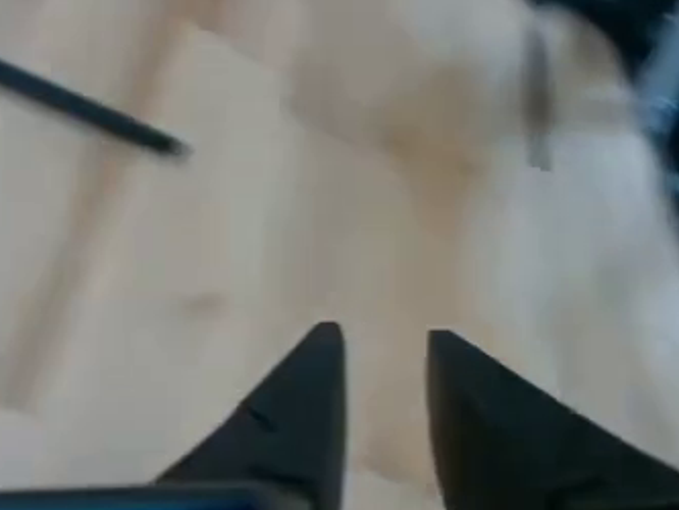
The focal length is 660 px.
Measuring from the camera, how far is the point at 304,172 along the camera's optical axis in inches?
9.22

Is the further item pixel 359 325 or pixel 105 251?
pixel 359 325

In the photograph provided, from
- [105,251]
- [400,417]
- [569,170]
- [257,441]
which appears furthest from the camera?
[569,170]

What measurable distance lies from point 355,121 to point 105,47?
0.103 meters

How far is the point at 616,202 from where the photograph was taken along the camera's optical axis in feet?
1.256

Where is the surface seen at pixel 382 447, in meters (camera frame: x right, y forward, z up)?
(0.012, 0.192, -0.056)

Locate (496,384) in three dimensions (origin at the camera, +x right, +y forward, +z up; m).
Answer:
(0.020, 0.084, -0.016)

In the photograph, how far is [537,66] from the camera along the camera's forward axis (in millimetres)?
417

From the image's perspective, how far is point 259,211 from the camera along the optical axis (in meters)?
0.212

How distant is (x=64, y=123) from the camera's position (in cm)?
18.4

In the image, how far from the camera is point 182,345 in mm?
171

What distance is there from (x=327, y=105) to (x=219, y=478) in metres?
0.219

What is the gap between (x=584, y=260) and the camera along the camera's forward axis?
32.2cm

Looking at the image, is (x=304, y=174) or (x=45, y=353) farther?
(x=304, y=174)

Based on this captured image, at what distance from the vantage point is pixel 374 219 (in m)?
0.244

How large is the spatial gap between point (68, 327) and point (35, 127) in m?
0.060

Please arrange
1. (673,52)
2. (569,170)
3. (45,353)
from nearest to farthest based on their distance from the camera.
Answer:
1. (45,353)
2. (569,170)
3. (673,52)

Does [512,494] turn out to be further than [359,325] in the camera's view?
No

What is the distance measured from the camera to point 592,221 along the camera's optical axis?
1.153ft

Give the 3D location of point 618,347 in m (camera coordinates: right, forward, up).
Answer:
(0.126, 0.299, -0.042)

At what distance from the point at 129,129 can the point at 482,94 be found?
0.702 feet

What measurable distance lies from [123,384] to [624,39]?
51.6 centimetres

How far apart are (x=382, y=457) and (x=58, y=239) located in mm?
107
